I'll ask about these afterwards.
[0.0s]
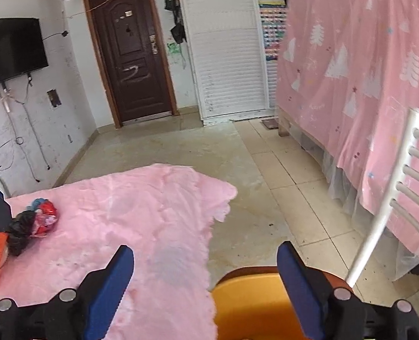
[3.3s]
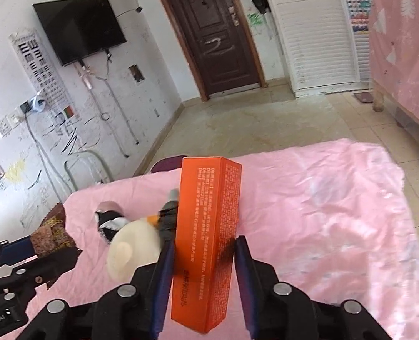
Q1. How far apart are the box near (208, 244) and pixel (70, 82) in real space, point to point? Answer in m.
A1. approximately 1.69 m

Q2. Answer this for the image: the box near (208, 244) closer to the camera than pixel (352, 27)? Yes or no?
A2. yes

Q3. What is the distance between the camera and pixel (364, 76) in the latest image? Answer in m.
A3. approximately 2.01 m

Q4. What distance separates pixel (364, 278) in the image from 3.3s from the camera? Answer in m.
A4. approximately 0.14 m

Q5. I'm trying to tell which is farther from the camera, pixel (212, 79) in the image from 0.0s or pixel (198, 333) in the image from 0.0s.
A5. pixel (212, 79) in the image from 0.0s

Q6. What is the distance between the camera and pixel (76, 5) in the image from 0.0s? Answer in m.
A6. approximately 2.10 m

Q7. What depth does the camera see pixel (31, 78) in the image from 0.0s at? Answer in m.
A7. approximately 1.58 m

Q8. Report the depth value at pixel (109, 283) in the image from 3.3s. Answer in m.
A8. approximately 0.24 m

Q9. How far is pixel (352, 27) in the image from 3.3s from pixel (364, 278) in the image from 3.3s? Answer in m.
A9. approximately 2.59 m

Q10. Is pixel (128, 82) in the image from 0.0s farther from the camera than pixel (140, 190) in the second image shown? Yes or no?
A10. yes

